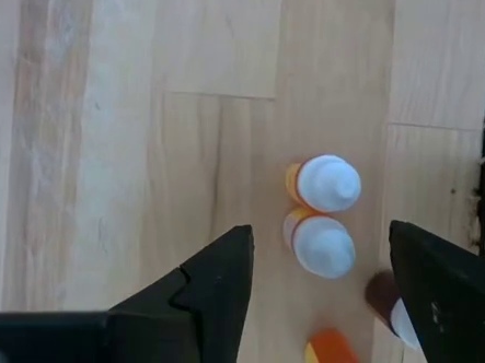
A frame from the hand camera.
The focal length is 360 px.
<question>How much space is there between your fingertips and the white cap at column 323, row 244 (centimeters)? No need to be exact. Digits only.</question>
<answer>1</answer>
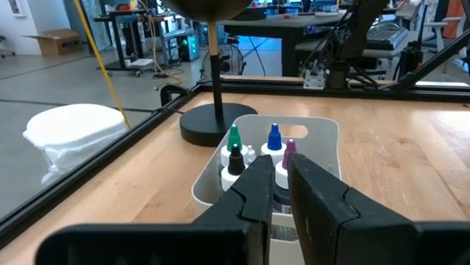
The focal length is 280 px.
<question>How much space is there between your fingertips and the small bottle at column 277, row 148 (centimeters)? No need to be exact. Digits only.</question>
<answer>16</answer>
